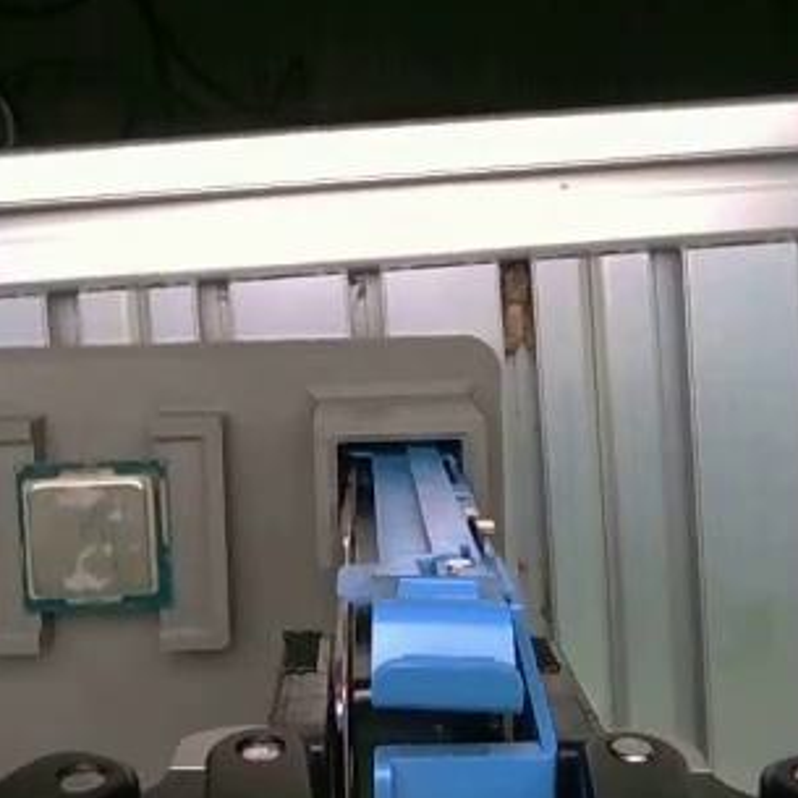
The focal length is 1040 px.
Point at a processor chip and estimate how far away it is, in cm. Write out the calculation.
Position in the image: (92, 519)
Endpoints: (90, 466), (98, 610)
Size in the image = sqrt((98 - 90)**2 + (610 - 466)**2) = 144 px
Actual size ~ 3.6 cm
Depth = focal length * actual size / size in the image = 1040 * 3.6 / 144 = 26.0 cm
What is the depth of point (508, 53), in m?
1.104
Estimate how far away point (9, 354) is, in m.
0.268
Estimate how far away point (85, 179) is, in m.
0.271
